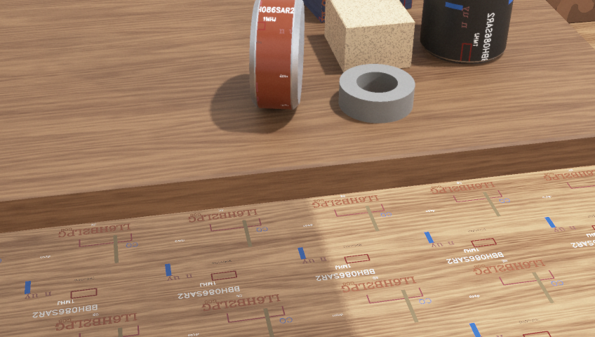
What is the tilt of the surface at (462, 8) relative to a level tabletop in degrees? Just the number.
90
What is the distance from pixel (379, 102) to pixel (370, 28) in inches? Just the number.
3
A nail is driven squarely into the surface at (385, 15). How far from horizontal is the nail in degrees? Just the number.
90
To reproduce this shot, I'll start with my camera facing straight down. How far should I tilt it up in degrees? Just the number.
55
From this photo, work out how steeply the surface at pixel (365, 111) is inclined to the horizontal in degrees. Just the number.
90
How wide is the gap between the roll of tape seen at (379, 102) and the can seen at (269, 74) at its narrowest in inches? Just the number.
1
